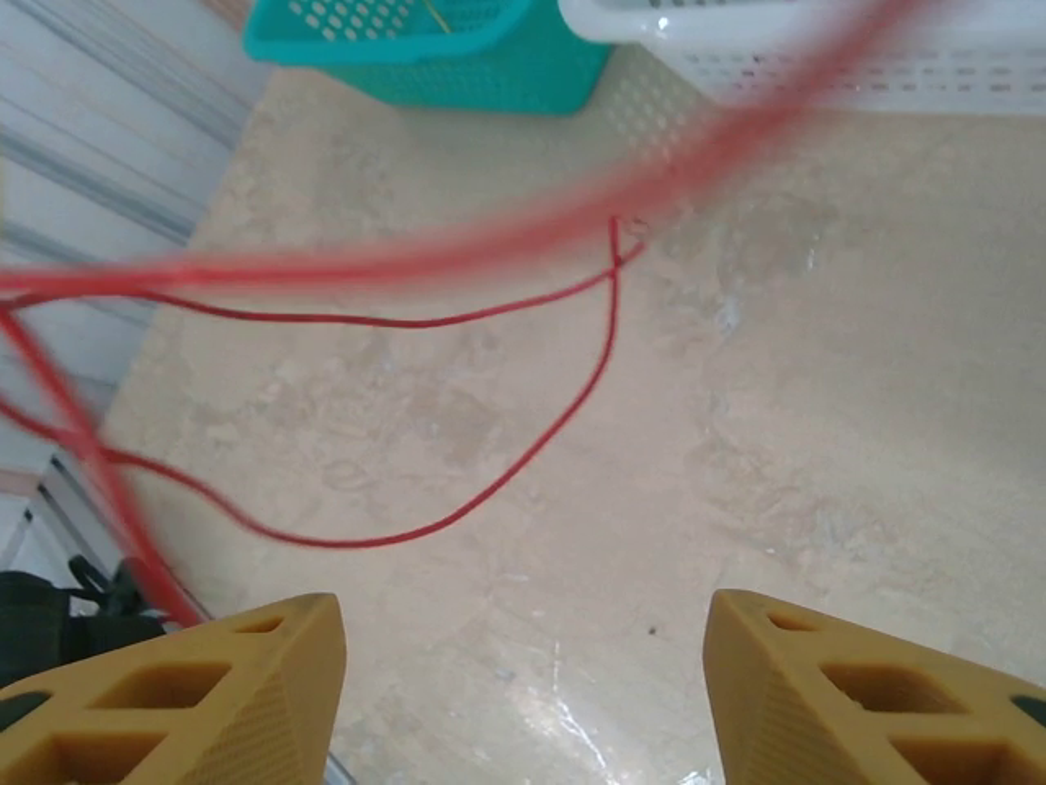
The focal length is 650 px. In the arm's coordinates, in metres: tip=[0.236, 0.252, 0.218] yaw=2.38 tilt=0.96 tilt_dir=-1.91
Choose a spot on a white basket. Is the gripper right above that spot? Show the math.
White basket: at (971, 58)
Spot straight below the gripper: (789, 634)
Error right in the picture ≈ 0.100 m
Error up in the picture ≈ 0.186 m
Picture right, in the arm's axes = (cos(yaw), sin(yaw)) = (cos(2.38), sin(2.38)) = (-0.724, 0.690)
Picture up, in the arm's axes = (-sin(yaw), cos(yaw)) = (-0.690, -0.724)
Move = error right · picture right + error up · picture up = 0.100 · (-0.724, 0.690) + 0.186 · (-0.690, -0.724) = (-0.201, -0.066) m
Target = tip + move = (0.236, 0.252) + (-0.201, -0.066) = (0.035, 0.186) m
Length of the move = √((-0.201)² + (-0.066)²) = 0.212 m
Lined up (within 0.02 m)? 0.212 ≥ 0.02, so no
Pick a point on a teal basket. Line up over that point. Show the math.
Teal basket: at (510, 56)
Spot straight below the gripper: (789, 634)
Error right in the picture ≈ -0.077 m
Error up in the picture ≈ 0.272 m
Picture right, in the arm's axes = (cos(yaw), sin(yaw)) = (cos(2.38), sin(2.38)) = (-0.724, 0.690)
Picture up, in the arm's axes = (-sin(yaw), cos(yaw)) = (-0.690, -0.724)
Move = error right · picture right + error up · picture up = -0.077 · (-0.724, 0.690) + 0.272 · (-0.690, -0.724) = (-0.132, -0.250) m
Target = tip + move = (0.236, 0.252) + (-0.132, -0.250) = (0.104, 0.002) m
Length of the move = √((-0.132)² + (-0.250)²) = 0.283 m
Lined up before the move (within 0.02 m)? 0.283 ≥ 0.02, so no
